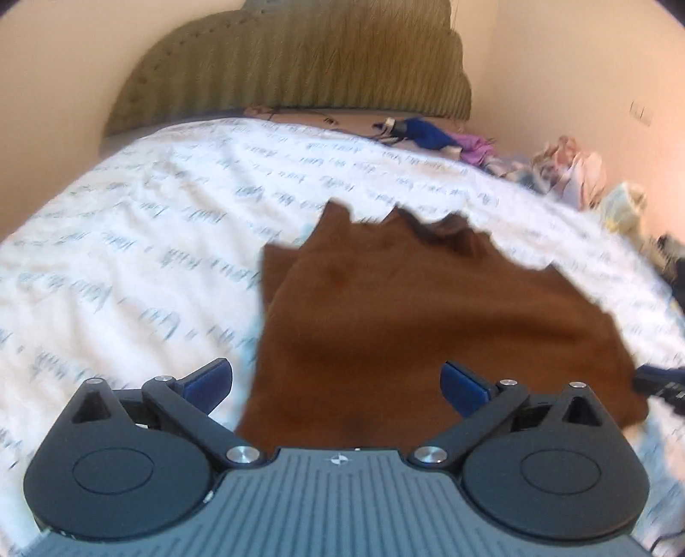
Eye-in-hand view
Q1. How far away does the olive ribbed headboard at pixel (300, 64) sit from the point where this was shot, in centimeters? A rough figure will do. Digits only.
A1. 85

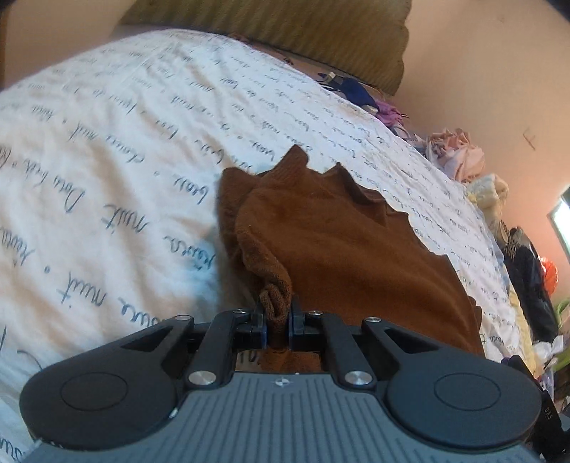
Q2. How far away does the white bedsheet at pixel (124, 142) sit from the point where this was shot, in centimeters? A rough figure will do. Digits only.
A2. 21

